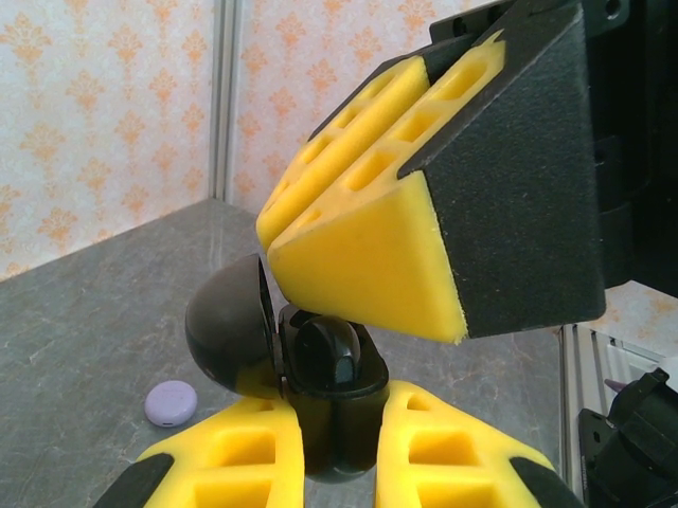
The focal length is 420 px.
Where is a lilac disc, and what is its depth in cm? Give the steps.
Pixel: (171, 404)
Opposite edges: (145, 404), (196, 404)
Size in pixels = 196 − 145 = 51 px
Real size ≈ 4.8 cm
Distance = focal length × real size / size in pixels = 420 × 4.8 / 51 = 39.5 cm
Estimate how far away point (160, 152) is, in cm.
74.6
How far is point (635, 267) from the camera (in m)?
0.096
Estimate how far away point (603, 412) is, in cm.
53.1
